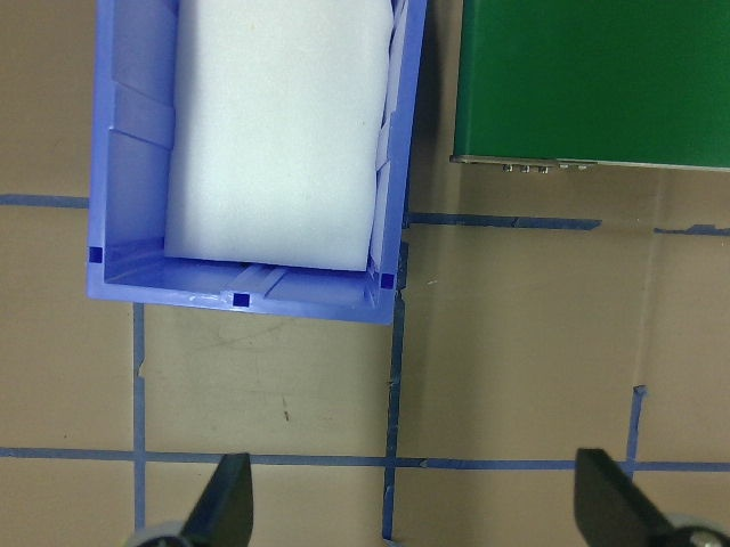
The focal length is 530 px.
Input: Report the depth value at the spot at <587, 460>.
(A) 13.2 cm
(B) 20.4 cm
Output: A
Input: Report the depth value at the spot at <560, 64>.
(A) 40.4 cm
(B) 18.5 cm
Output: A
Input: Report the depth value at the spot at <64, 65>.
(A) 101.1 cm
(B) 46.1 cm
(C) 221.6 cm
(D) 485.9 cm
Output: B
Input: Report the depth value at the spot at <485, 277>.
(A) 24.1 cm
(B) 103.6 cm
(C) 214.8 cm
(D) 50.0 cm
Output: D
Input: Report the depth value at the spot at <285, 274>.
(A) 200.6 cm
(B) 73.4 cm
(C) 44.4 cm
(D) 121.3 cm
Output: C
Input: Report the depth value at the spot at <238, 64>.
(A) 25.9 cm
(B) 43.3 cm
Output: B
